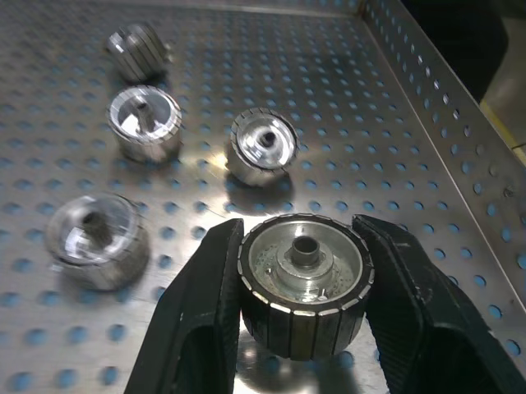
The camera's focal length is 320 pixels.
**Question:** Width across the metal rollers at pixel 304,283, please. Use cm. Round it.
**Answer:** 3 centimeters

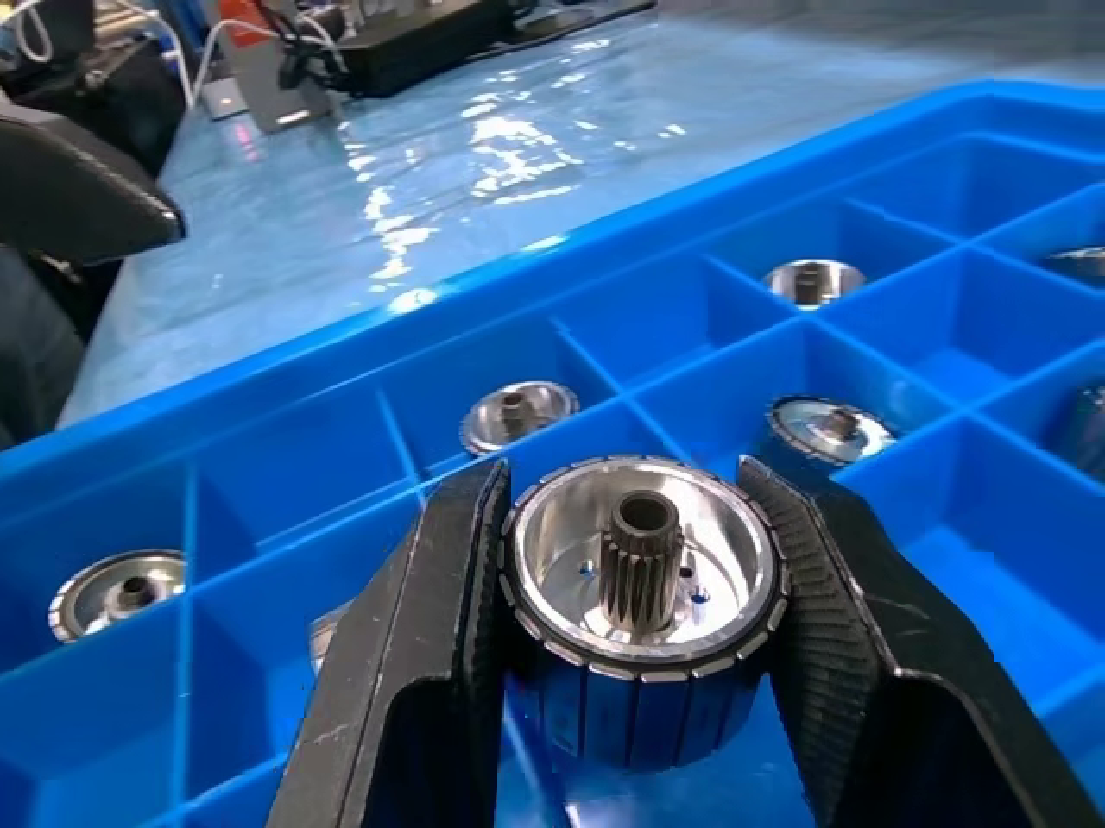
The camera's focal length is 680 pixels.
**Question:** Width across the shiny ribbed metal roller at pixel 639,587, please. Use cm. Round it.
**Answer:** 3 centimeters

